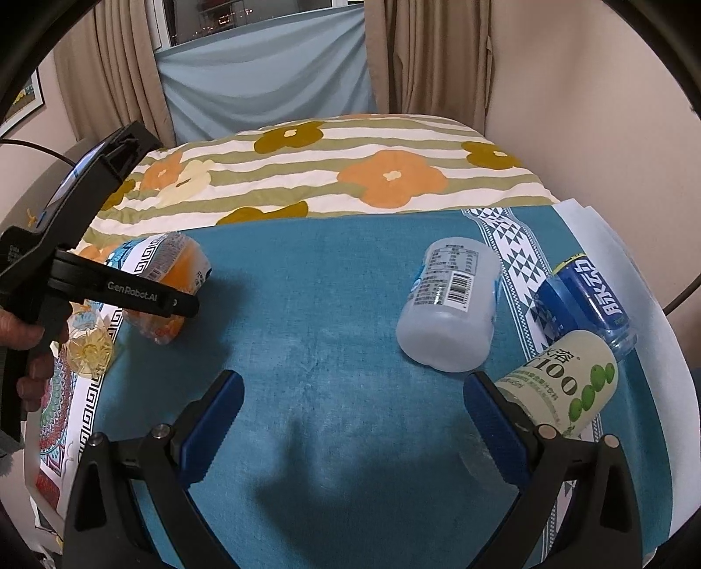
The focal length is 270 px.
1. Is pixel 344,102 further away from the camera than pixel 398,508? Format: JSON
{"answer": true}
2. Need depth of pixel 218,309 from the camera. Give it in mm. Format: JSON
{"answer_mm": 220}
3. Tell me the distance from the viewpoint to pixel 140,423. Give it in mm. Format: JSON
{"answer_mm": 157}
4. how far between pixel 166,338 and pixel 265,236
Give it in mm. Format: JSON
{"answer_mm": 146}
